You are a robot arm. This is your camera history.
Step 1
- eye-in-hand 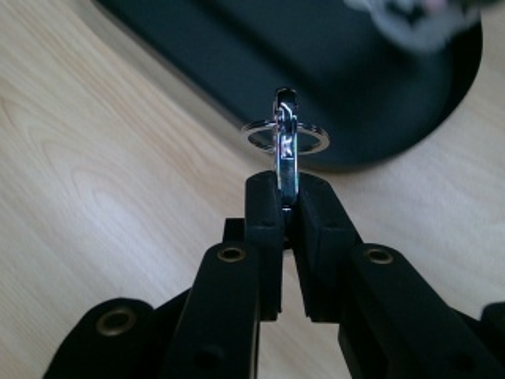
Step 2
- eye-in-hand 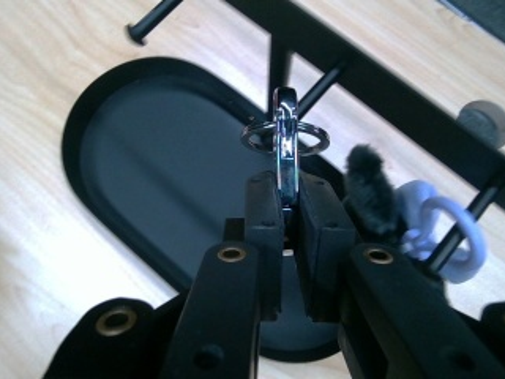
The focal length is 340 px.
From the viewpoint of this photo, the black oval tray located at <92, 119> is 0.314 meters away.
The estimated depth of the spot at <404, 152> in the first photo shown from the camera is 0.211 meters.
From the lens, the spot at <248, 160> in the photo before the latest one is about 0.219 meters away.
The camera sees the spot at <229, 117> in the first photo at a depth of 0.219 meters.
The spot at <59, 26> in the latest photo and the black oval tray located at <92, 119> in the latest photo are 0.112 meters apart.
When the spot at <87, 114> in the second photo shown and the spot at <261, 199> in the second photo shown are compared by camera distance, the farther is the spot at <87, 114> in the second photo shown.
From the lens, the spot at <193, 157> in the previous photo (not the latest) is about 0.222 meters away.
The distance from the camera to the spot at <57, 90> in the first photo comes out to 0.237 meters.
